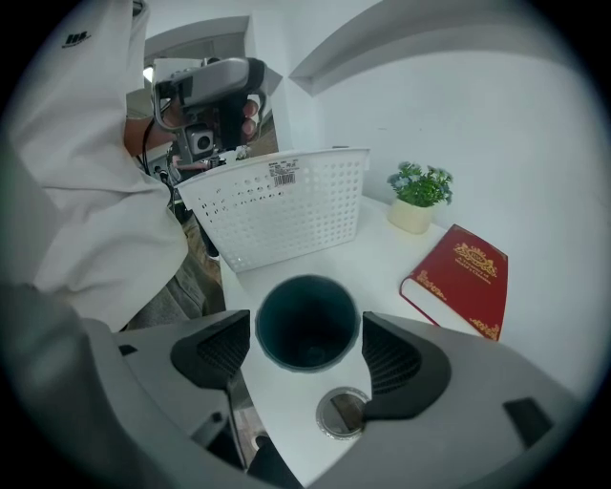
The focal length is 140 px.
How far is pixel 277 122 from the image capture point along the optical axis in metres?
1.013

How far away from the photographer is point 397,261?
28.3cm

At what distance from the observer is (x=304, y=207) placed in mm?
257

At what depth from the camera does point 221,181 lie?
0.186 meters

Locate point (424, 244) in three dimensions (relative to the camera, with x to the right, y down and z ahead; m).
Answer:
(0.314, 0.007, 0.307)

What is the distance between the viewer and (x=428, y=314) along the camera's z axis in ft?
0.565

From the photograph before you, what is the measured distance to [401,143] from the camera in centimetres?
43.4

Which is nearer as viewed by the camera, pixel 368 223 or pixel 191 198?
pixel 191 198

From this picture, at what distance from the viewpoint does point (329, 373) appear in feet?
0.484

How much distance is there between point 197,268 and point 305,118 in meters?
1.146

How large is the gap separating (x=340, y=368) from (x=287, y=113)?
1.267 metres

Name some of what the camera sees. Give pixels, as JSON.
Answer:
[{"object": "small round metal disc", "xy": [342, 411]}, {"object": "cup", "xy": [307, 320]}]

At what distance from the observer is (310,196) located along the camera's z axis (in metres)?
0.248

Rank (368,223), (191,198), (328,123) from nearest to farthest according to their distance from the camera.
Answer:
(191,198)
(368,223)
(328,123)

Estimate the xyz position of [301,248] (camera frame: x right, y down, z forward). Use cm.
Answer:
(-0.5, 1.4, 31.5)

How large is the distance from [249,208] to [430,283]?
0.992 ft

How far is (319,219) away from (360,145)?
2.066 feet
